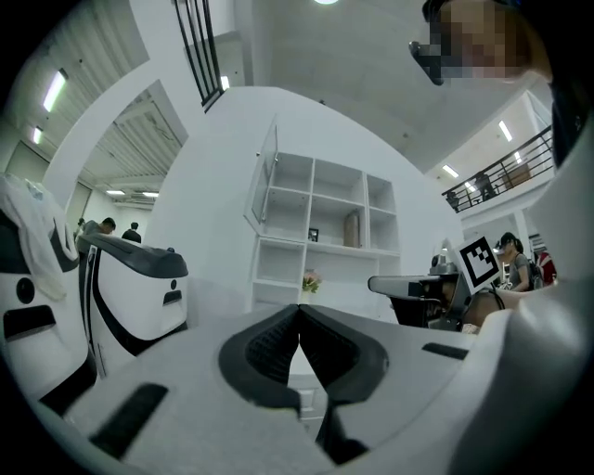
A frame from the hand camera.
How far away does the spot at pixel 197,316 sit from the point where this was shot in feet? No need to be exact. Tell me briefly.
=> Roughly 3 feet.
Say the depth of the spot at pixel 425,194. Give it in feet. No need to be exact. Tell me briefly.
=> Maybe 5 feet.
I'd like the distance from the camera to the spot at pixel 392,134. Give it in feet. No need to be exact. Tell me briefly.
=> Depth: 13 feet.
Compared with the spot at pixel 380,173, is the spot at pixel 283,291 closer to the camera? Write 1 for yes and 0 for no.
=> 1
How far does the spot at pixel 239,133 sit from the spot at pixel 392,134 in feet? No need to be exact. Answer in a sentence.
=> It comes to 18 feet.
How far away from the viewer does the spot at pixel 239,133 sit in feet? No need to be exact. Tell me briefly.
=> Maybe 4 feet.
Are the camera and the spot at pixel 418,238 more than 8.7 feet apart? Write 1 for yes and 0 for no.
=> 0
